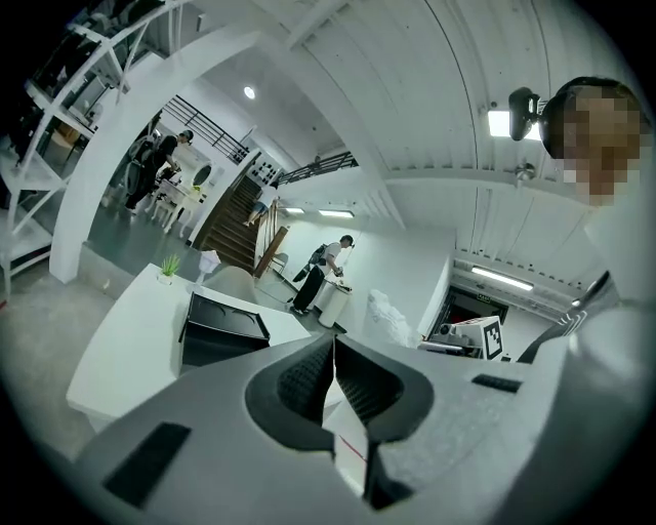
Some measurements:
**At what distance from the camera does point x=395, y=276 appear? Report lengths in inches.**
100.0 inches

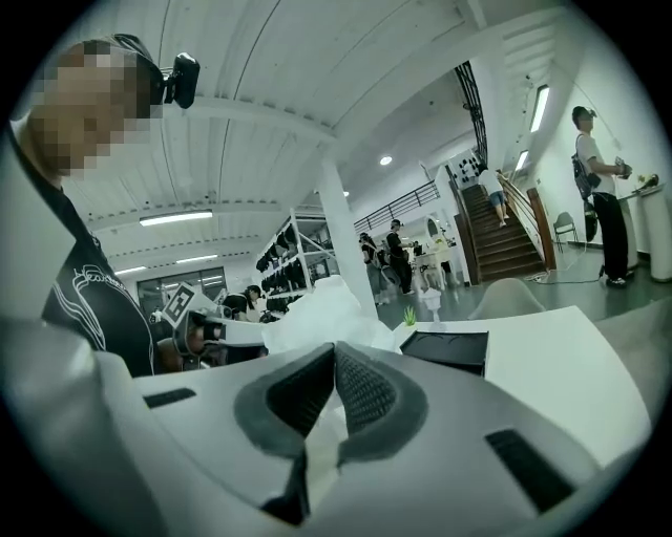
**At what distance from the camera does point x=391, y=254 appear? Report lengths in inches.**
118.4 inches

